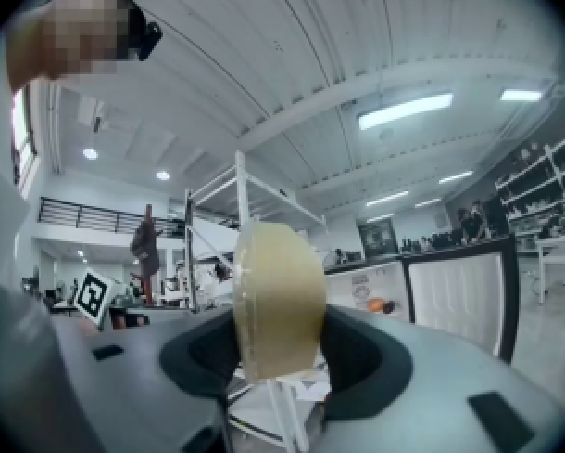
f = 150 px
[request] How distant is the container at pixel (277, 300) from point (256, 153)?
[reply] 2.32 meters
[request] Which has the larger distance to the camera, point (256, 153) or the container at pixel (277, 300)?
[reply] point (256, 153)
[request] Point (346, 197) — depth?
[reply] 4.25 meters
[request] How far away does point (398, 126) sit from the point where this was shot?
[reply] 1.75 meters
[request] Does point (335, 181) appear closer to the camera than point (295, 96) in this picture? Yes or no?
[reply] no
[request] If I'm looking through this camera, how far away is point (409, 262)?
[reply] 0.47 meters
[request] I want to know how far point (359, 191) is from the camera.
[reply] 3.92 meters
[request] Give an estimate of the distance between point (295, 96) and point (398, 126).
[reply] 1.66 meters
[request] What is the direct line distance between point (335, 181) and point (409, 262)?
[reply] 2.89 meters
